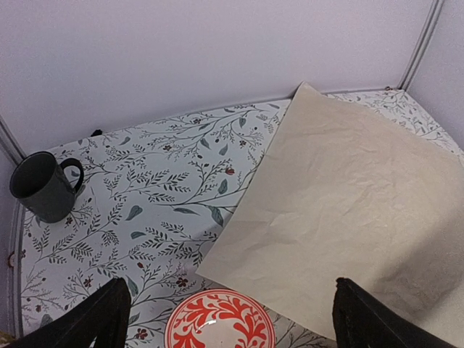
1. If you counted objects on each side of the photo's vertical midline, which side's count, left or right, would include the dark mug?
left
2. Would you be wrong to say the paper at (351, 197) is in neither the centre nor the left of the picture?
no
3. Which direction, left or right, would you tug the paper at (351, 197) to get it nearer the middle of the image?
left
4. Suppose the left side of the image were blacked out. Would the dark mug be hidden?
yes
